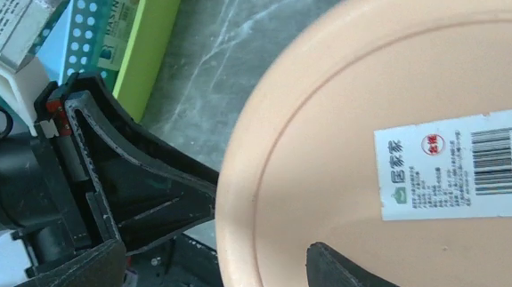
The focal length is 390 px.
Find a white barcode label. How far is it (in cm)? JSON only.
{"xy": [450, 160], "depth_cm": 12.9}
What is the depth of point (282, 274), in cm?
16.8
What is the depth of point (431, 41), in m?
0.127
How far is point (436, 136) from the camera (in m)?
0.130
